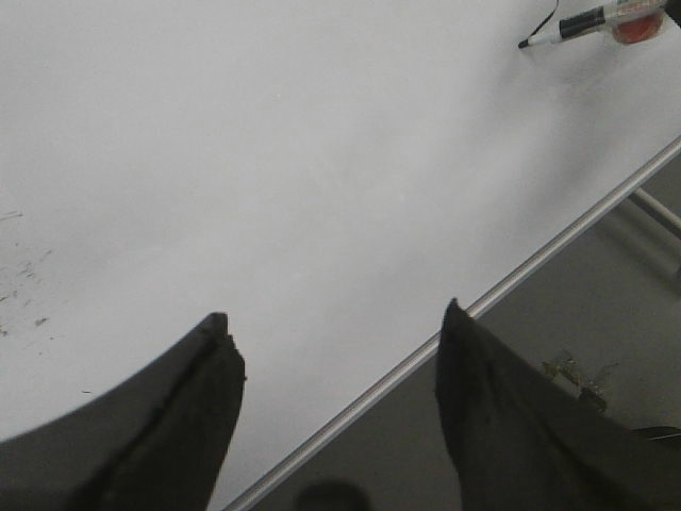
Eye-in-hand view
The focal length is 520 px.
Along the camera's viewing axis, the point at [594, 306] is 44.5 in out.
Looking through the camera, the point at [264, 130] is about 12.4 in away.
The point at [2, 184] and the point at [187, 80] are 4.2 in apart.
In camera coordinates, the point at [40, 363] has a depth of 11.9 in.
The estimated depth of the point at [2, 184] from the camera is 10.3 in.
